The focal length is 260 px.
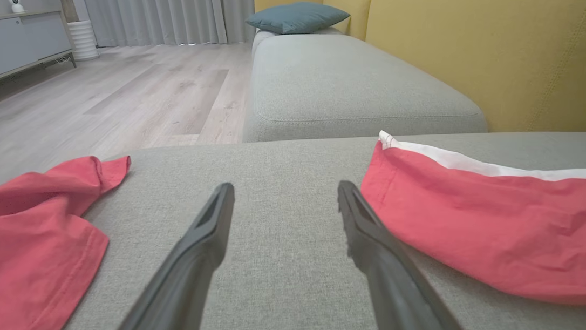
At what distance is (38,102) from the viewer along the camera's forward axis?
158.5 cm

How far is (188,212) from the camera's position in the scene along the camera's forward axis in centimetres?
26.1

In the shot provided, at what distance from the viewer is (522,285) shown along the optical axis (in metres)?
0.171

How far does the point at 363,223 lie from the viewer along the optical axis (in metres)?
0.082

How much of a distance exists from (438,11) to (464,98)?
1.226 feet

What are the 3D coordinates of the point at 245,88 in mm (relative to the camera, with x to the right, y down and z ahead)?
(-330, -536, 1835)

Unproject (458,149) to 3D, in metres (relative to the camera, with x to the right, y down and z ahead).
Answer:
(0.227, -0.021, 0.364)

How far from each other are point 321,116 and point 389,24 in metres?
0.898

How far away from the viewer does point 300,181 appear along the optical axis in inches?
11.84

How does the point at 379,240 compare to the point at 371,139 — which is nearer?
the point at 379,240

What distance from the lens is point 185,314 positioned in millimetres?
62

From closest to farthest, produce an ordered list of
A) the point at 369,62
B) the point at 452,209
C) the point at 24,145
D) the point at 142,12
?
the point at 452,209, the point at 369,62, the point at 24,145, the point at 142,12

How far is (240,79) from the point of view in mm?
2019

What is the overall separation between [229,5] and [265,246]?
3712 mm

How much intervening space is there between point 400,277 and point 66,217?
0.915 feet

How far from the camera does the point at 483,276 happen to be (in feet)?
0.587

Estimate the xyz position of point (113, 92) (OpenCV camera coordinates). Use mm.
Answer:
(-1230, -496, 1738)

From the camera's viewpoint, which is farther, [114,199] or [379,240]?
[114,199]

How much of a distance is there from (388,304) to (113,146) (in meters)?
1.354

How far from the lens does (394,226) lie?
21.9 cm

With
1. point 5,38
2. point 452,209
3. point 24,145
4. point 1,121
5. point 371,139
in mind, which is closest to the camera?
point 452,209

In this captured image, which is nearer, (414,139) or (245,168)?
(245,168)

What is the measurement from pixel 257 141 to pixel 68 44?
2.801 meters
